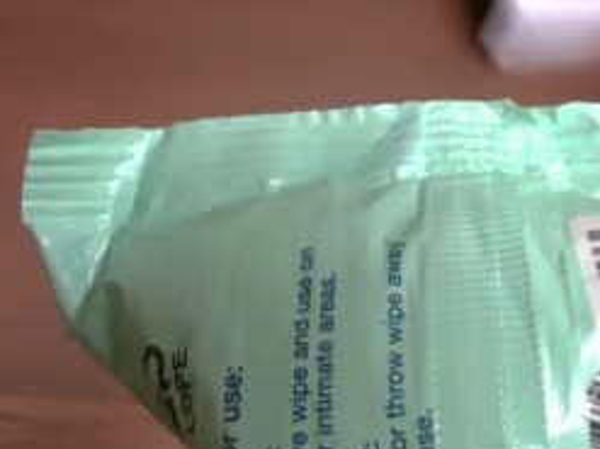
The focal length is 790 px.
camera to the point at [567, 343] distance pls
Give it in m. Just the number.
0.069
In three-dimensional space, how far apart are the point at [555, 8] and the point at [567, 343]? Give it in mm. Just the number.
446
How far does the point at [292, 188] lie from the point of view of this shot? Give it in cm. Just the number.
8.1
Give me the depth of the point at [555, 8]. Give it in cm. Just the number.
46.9
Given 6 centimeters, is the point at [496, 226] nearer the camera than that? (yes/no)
No
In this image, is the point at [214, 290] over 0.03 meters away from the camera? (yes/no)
Yes
